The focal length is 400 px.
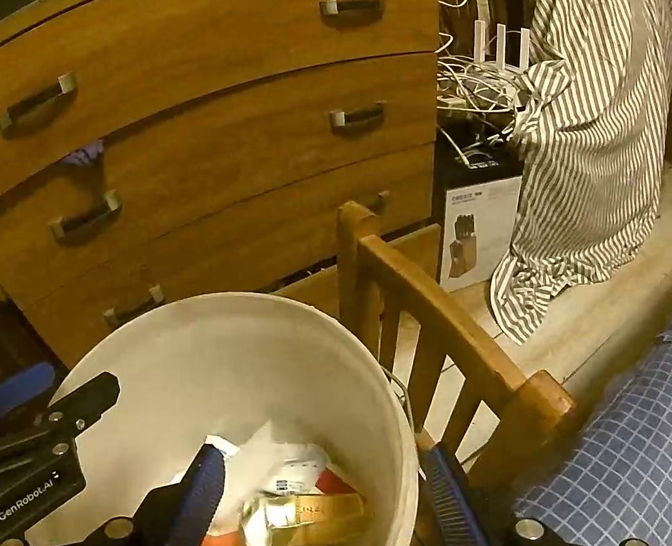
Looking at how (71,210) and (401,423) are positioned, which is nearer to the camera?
(401,423)

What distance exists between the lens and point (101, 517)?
22.7cm

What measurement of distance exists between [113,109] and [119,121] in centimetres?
1.9

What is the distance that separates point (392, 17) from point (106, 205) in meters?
0.507

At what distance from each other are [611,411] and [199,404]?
339mm

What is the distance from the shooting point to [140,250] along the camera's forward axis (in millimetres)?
547

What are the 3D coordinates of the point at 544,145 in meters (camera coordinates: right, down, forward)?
(0.467, -0.310, 0.788)

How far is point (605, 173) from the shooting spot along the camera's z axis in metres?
0.908

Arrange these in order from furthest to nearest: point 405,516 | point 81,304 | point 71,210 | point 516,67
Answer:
point 516,67 > point 81,304 > point 71,210 > point 405,516

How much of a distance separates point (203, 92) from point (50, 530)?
19.89 inches

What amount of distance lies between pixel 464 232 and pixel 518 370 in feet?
2.278

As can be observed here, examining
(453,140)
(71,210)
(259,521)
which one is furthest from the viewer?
(453,140)

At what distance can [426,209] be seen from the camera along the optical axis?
82.2 cm

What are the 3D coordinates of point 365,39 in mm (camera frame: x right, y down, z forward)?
(48, -367, 541)

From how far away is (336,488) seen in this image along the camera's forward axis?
1.031 ft

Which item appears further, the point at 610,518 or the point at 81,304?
the point at 81,304

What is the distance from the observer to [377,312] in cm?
37.9

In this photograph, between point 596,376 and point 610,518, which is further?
point 596,376

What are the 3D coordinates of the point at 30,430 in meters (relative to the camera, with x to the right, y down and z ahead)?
(-0.123, 0.056, 0.115)

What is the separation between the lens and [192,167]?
1.730 ft

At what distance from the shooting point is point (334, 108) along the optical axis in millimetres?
590

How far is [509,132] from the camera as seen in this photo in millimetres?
795

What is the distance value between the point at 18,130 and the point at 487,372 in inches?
21.66
